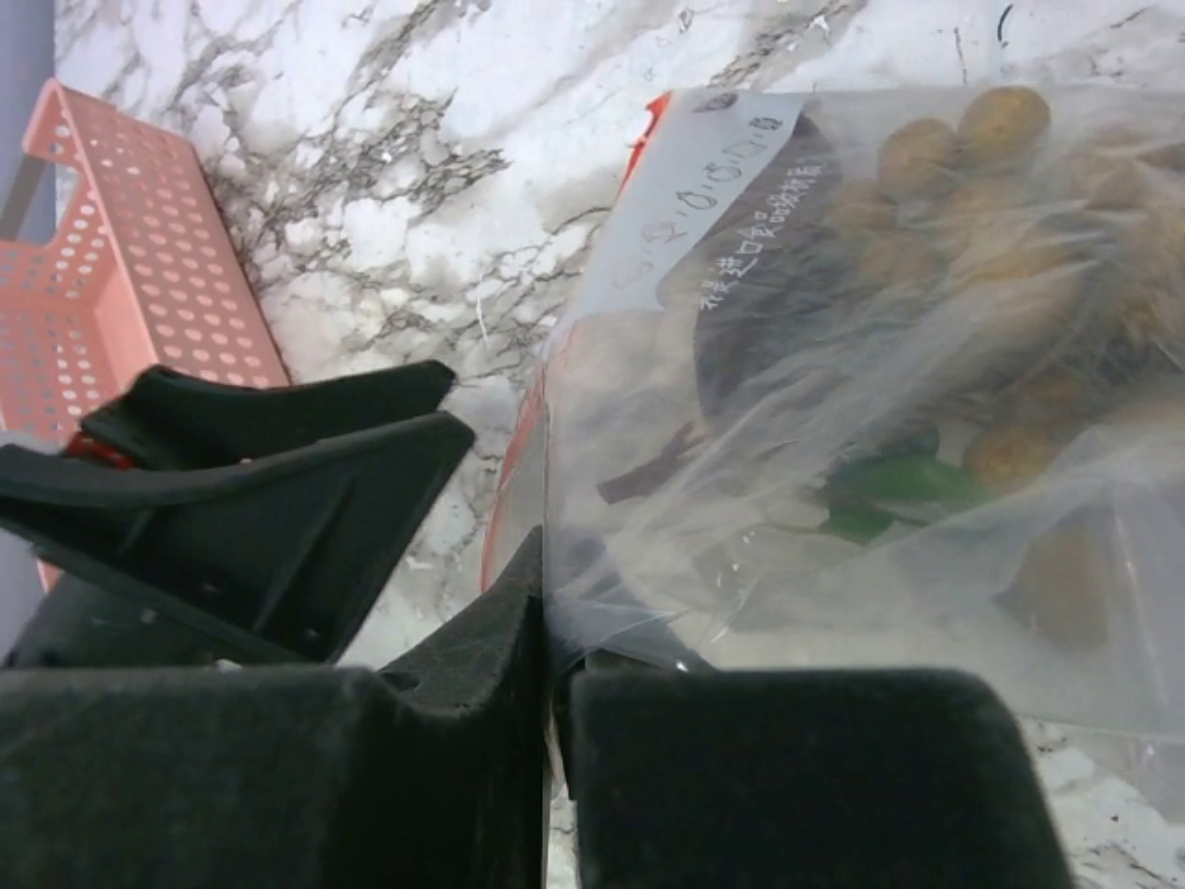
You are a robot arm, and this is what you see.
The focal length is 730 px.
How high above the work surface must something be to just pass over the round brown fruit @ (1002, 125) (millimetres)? 18 mm
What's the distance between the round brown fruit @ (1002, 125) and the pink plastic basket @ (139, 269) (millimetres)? 425 mm
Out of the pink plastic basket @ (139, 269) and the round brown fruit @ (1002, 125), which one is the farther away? The pink plastic basket
